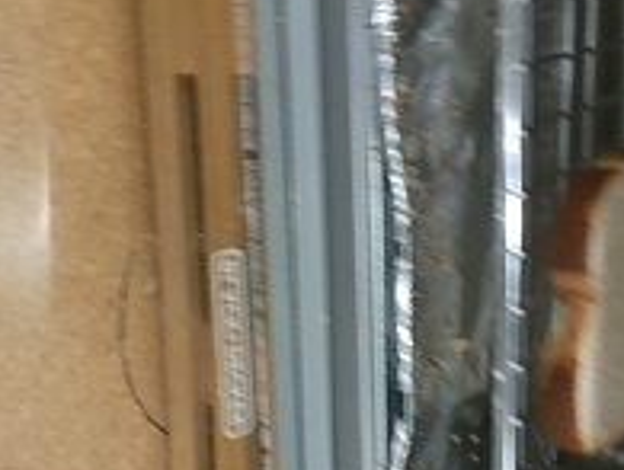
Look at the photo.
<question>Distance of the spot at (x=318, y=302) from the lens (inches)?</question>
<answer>Approximately 12.6 in.</answer>
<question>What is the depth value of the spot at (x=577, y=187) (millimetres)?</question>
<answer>About 318 mm.</answer>
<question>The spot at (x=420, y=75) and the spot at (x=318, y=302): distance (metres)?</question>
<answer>roughly 0.109 m</answer>
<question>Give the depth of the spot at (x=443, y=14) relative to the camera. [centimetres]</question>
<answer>The camera is 38.9 cm from the spot at (x=443, y=14).</answer>
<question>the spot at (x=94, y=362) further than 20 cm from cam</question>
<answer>Yes.</answer>
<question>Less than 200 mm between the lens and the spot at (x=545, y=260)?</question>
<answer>No.</answer>
